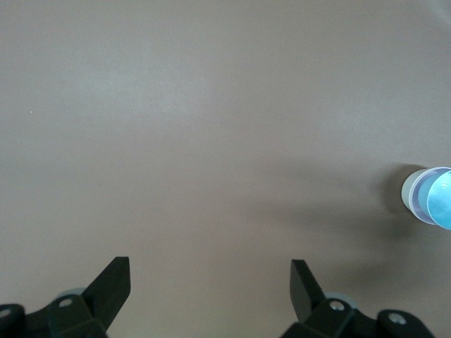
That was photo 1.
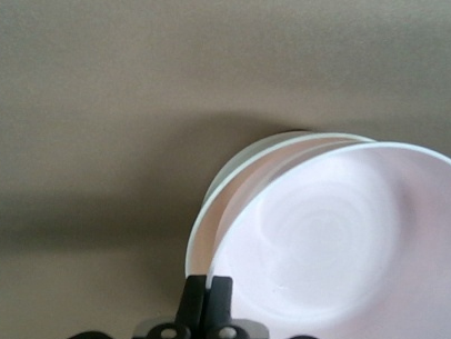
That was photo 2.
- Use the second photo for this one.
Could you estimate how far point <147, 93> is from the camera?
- 19.7cm
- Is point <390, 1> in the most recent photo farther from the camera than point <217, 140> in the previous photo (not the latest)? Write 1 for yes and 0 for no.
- 0
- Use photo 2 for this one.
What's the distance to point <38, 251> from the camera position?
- 21.5cm
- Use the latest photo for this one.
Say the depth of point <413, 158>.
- 17.9cm
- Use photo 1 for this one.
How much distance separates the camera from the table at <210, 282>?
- 62.8cm
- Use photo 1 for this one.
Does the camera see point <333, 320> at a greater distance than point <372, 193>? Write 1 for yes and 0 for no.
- 0
